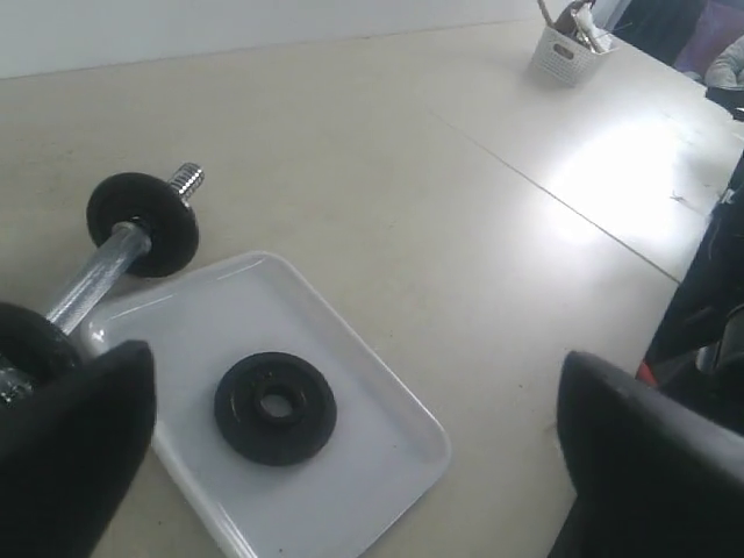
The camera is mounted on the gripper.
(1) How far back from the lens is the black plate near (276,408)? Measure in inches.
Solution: 17.0 in.
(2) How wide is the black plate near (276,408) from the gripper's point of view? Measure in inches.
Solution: 3.6 in.
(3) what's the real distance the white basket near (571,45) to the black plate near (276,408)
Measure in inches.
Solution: 42.6 in.
